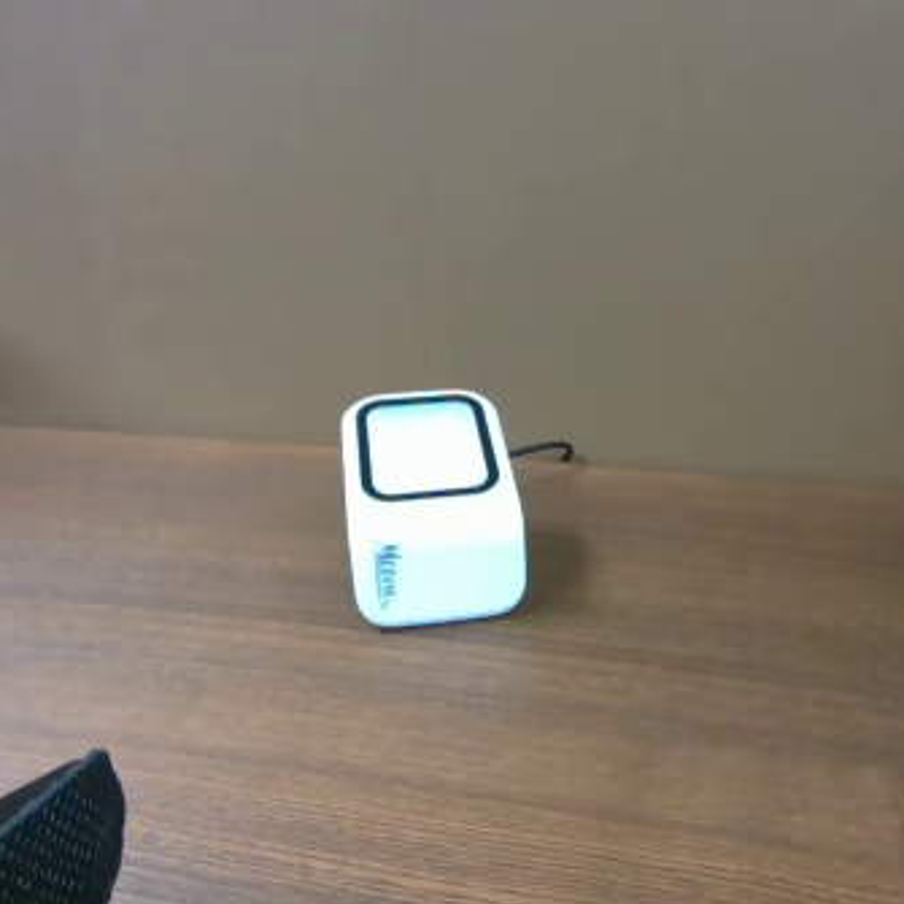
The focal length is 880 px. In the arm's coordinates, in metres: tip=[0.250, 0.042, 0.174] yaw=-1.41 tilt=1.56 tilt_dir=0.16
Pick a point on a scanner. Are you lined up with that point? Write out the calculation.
Scanner: at (433, 505)
Going straight down, the gripper lands: below the picture
Offset right in the picture ≈ -0.059 m
Offset up in the picture ≈ 0.327 m
Picture right, in the arm's axes = (cos(yaw), sin(yaw)) = (cos(-1.41), sin(-1.41)) = (0.160, -0.987)
Picture up, in the arm's axes = (-sin(yaw), cos(yaw)) = (0.987, 0.160)
Move = offset right × picture right + offset up × picture up = -0.059 × (0.160, -0.987) + 0.327 × (0.987, 0.160) = (0.313, 0.111) m
Target = tip + move = (0.250, 0.042) + (0.313, 0.111) = (0.563, 0.153) m
Distance to move = √(0.313² + 0.111²) = 0.332 m
Lined up (within 0.02 m)? 0.332 ≥ 0.02, so no
